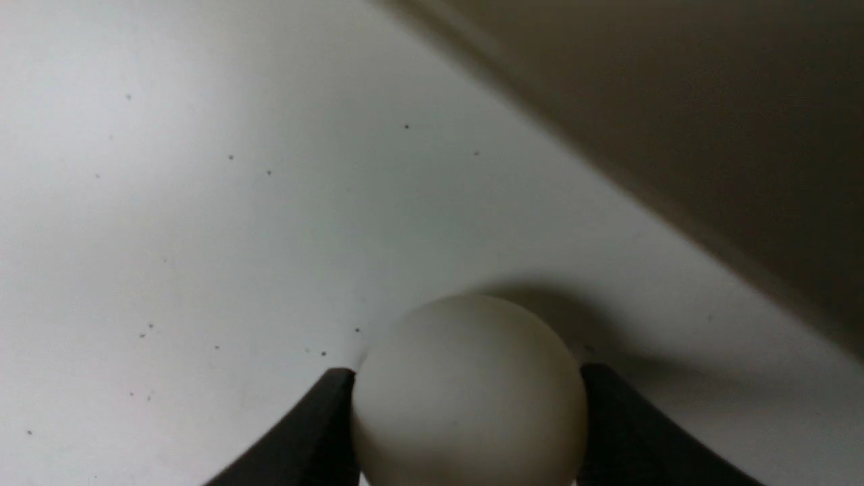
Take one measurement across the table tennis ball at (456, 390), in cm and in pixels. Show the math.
True size: about 3.6 cm
Edge pixels: (354, 390), (584, 390)
Size in pixels = 584 - 354 = 230 px
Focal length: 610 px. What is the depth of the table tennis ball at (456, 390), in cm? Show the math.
Distance from the camera = focal length * true size / size in pixels = 610 * 3.6 / 230 = 9.5 cm
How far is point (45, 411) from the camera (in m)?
0.13
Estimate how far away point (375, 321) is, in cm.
12.2
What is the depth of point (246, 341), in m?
0.12
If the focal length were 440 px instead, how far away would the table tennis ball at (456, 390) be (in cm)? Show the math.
Distance from the camera = focal length * true size / size in pixels = 440 * 3.6 / 230 = 6.9 cm
